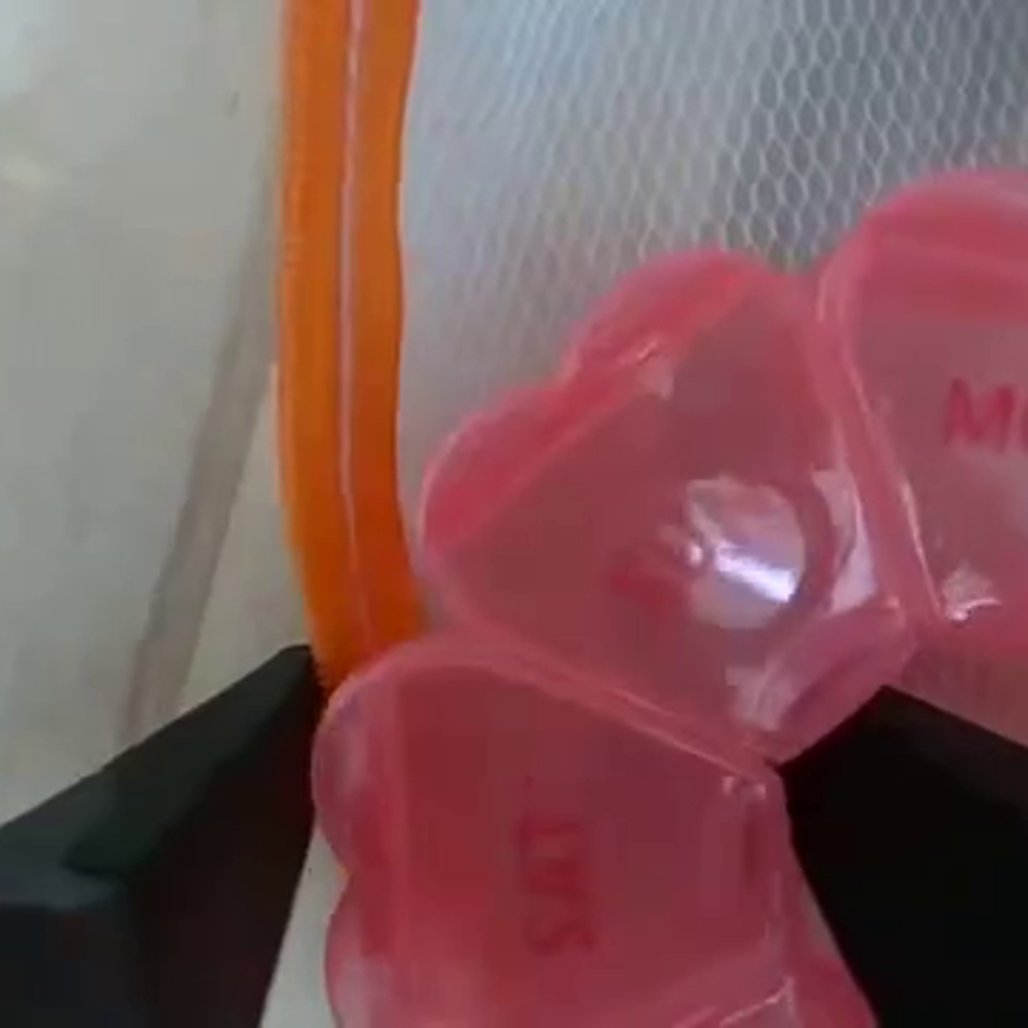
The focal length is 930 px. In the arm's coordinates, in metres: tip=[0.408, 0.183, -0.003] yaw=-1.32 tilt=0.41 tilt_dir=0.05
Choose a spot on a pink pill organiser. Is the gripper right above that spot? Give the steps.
Pink pill organiser: at (703, 601)
Going straight down, the gripper lands at: (543, 676)
Gap right in the picture ≈ 0.009 m
Gap up in the picture ≈ 0.010 m
Picture right, in the arm's axes = (cos(yaw), sin(yaw)) = (cos(-1.32), sin(-1.32)) = (0.248, -0.969)
Picture up, in the arm's axes = (-sin(yaw), cos(yaw)) = (0.969, 0.248)
Move = gap right × picture right + gap up × picture up = 0.009 × (0.248, -0.969) + 0.010 × (0.969, 0.248) = (0.012, -0.006) m
Target = tip + move = (0.408, 0.183) + (0.012, -0.006) = (0.420, 0.177) m
Length of the move = √(0.012² + (-0.006)²) = 0.013 m
Lined up (within 0.02 m)? 0.013 < 0.02, so yes
